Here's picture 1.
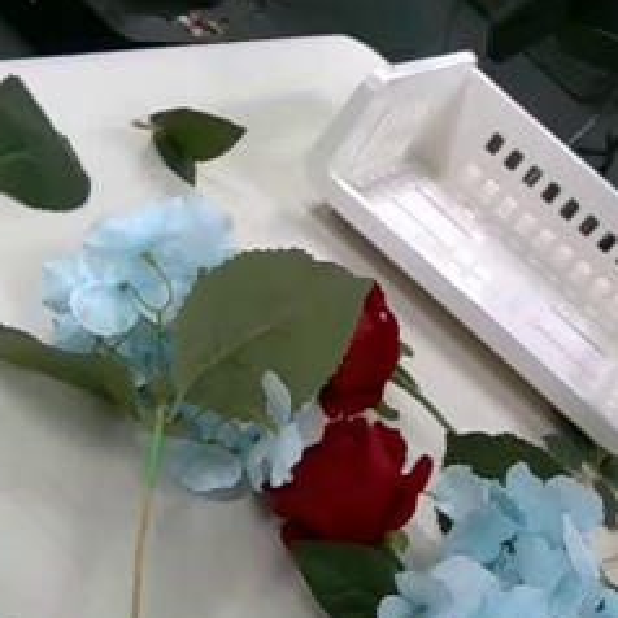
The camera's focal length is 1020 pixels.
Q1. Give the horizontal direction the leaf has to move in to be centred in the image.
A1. right

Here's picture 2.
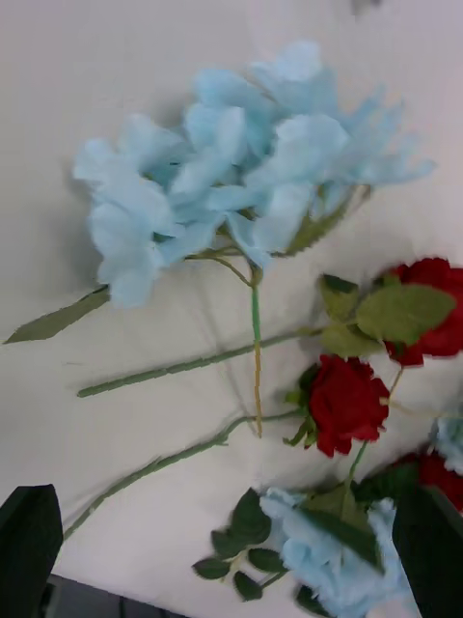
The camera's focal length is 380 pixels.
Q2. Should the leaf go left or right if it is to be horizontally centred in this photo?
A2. left

